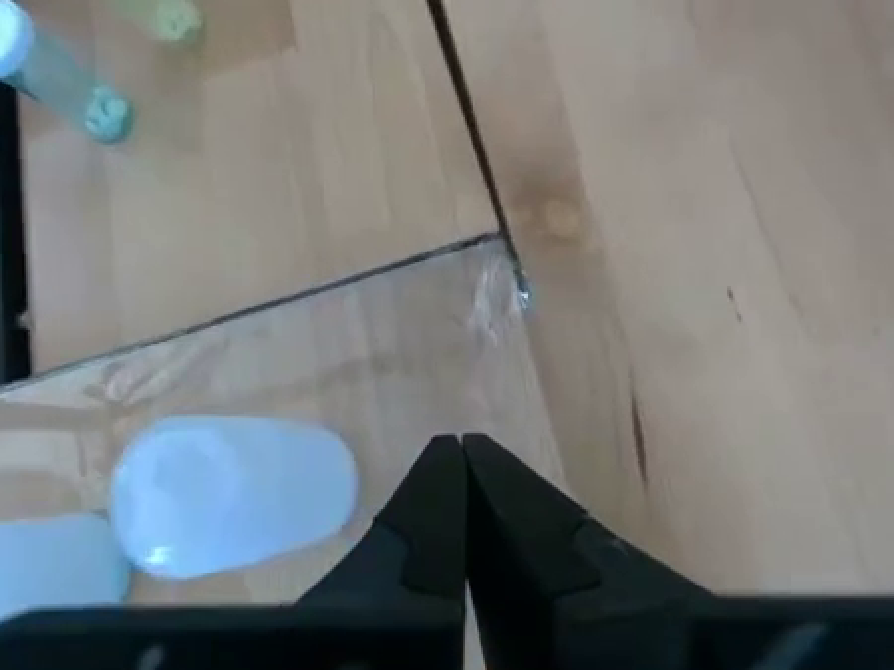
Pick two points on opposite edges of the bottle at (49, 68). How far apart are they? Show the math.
Real size ≈ 2.2 cm
Edges: (31, 96), (64, 47)
Size in pixels = √((64 - 31)² + (96 - 47)²) = 59 px
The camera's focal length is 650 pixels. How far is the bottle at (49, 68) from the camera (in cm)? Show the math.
Distance = focal length · real size / size in pixels = 650 · 2.2 / 59 = 24.2 cm
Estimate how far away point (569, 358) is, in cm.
20.9
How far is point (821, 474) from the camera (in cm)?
18.4
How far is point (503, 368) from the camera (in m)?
0.17
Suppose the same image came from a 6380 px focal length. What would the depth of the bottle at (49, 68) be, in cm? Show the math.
Distance = focal length · real size / size in pixels = 6380 · 2.2 / 59 = 237.9 cm
